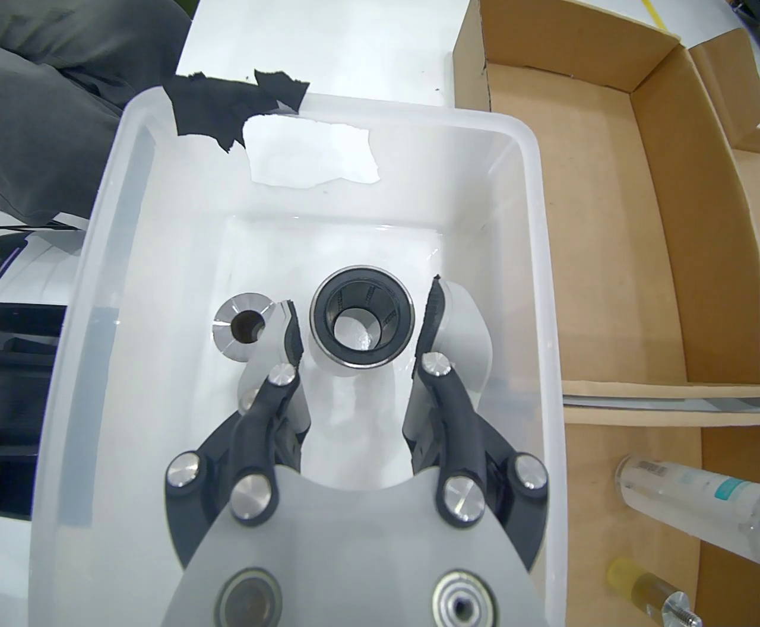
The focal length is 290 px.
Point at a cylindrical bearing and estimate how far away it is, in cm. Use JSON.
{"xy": [347, 320], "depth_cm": 21.0}
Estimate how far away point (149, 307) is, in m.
0.150
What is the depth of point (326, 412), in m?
0.195
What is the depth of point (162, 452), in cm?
16.9
